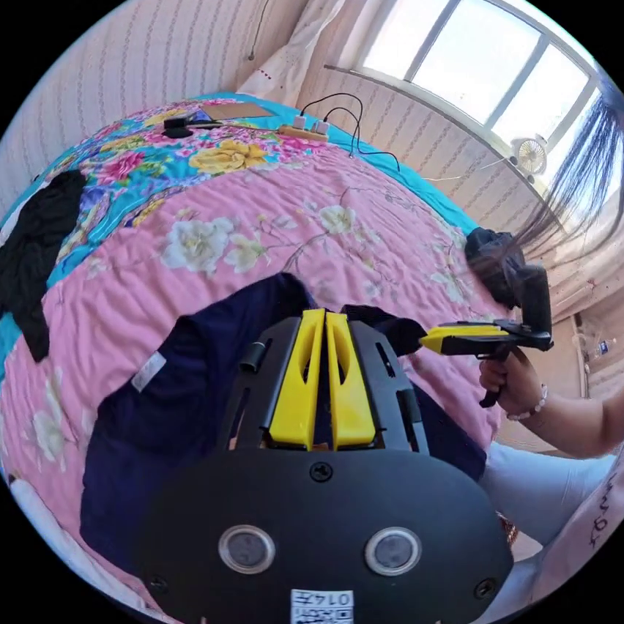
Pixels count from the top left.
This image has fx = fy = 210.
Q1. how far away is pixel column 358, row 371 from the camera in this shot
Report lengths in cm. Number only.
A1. 8.2

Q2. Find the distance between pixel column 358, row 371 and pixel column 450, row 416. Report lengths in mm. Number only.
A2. 311

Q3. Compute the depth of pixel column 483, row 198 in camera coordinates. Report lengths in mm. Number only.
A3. 875

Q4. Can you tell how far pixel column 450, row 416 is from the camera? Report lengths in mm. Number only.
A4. 264

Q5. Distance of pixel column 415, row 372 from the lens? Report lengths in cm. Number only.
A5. 28.8

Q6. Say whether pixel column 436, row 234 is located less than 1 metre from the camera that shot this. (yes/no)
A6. yes

